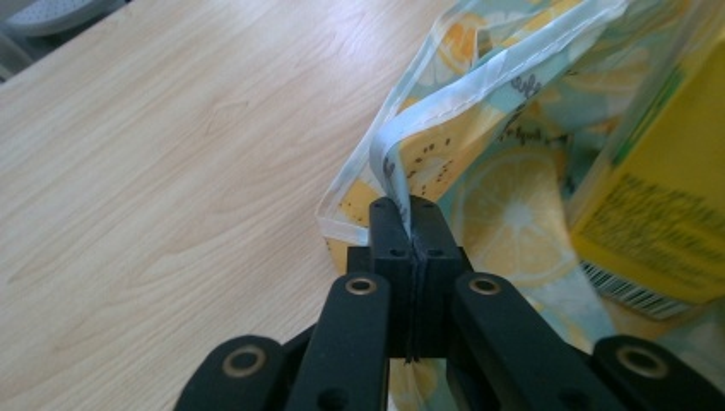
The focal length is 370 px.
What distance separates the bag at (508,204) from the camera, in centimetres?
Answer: 15.7 centimetres from the camera.
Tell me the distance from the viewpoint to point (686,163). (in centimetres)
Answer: The camera is 7.7 centimetres from point (686,163).
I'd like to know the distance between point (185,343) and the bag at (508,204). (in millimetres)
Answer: Roughly 151 millimetres in a straight line.
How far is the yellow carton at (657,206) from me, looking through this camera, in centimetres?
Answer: Roughly 8.8 centimetres.
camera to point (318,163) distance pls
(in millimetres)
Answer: 194 millimetres from the camera.
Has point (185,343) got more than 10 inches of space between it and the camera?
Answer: No
